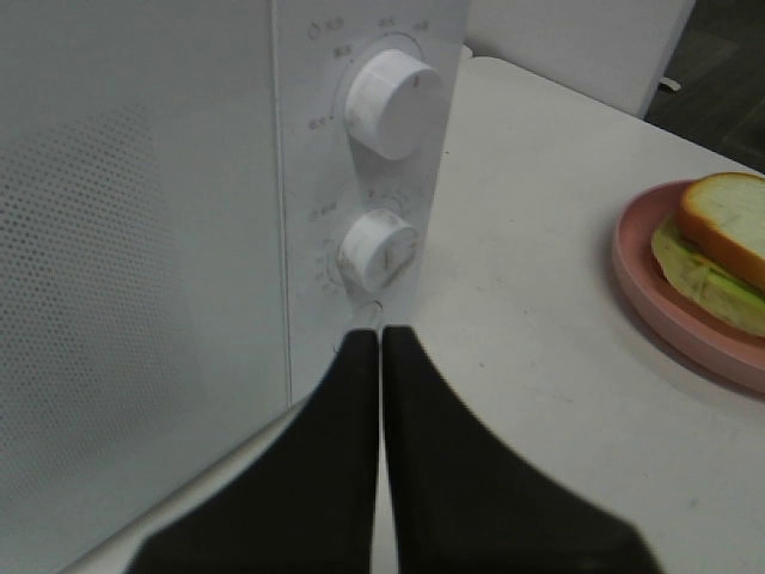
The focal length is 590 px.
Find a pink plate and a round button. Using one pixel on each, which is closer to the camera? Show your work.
Pink plate: at (732, 353), depth ≈ 42.3 cm
Round button: at (391, 102), depth ≈ 22.8 cm
Depths: 22.8 < 42.3
Closer to the camera: round button
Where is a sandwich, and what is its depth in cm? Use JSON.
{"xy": [708, 248], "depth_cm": 44.9}
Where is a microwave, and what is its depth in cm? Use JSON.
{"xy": [219, 166], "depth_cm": 20.7}
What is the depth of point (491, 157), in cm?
63.8
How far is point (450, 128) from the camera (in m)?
0.683
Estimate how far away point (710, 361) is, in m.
0.407
